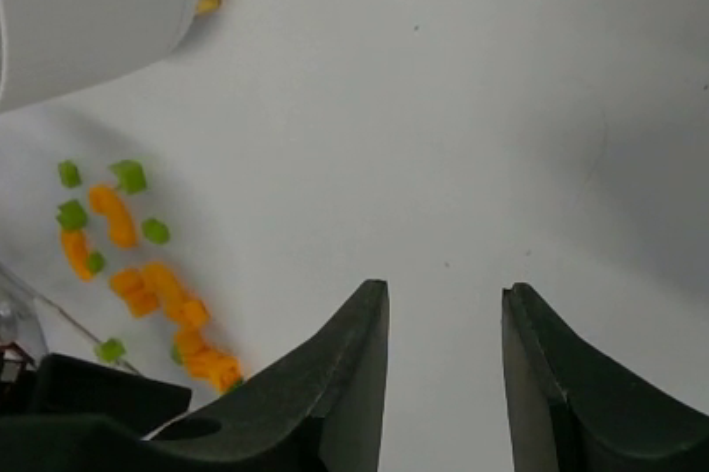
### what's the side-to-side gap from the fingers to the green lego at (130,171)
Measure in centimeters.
18.3 cm left or so.

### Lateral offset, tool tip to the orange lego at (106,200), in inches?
8.5 in left to line up with the orange lego at (106,200).

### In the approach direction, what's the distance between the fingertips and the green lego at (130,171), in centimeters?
19.0 cm from the fingertips.

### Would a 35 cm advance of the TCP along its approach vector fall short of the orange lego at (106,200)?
Nope.

